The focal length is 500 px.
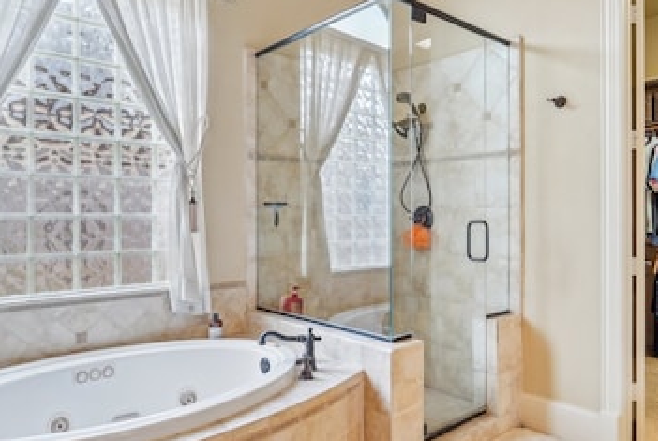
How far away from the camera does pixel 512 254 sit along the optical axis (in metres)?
2.72

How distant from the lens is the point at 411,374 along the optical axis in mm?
2121

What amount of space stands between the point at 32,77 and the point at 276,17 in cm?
144

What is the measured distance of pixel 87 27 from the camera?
2484 millimetres

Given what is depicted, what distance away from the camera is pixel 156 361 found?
2.40 metres

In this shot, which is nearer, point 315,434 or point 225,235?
point 315,434

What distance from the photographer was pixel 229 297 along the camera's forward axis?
2891 mm

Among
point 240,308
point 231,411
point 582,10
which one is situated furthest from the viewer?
point 240,308

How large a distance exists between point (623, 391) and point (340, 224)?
1676 mm

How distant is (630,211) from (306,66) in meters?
1.88

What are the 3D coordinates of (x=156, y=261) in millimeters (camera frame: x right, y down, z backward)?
(-920, 221, -2682)

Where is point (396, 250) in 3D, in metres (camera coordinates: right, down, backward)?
(0.33, 0.15, -2.41)

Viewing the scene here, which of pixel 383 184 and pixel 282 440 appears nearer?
pixel 282 440

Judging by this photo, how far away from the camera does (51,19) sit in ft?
7.84

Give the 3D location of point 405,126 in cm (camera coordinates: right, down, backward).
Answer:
(41, -49, -258)

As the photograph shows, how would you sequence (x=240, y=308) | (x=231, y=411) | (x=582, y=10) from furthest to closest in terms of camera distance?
(x=240, y=308), (x=582, y=10), (x=231, y=411)

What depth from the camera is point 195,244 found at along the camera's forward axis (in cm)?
265

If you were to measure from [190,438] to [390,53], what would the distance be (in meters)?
1.87

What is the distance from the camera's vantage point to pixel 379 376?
2.09 metres

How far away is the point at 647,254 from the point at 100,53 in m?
4.37

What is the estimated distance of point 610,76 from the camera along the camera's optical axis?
2.34 metres

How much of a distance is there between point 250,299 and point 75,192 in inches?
43.6
